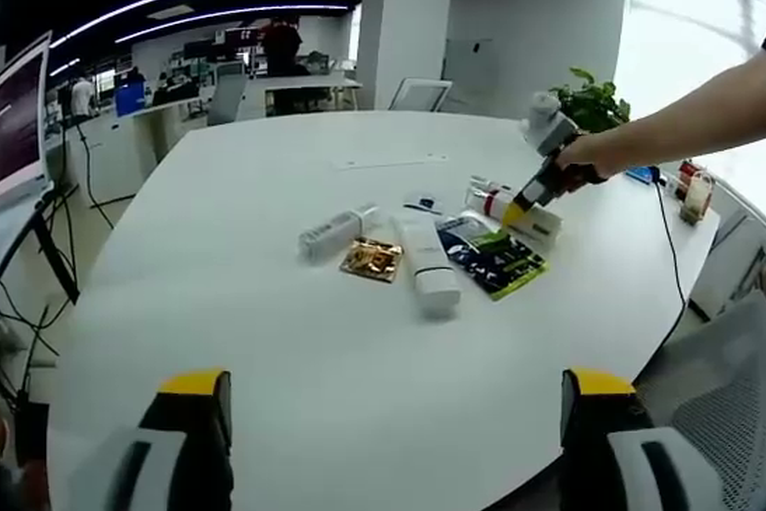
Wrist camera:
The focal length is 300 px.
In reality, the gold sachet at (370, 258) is 6 cm wide.
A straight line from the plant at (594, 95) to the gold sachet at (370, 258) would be 95 cm long.
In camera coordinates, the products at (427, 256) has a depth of 32 cm.
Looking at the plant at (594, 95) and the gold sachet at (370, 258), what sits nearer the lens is the gold sachet.
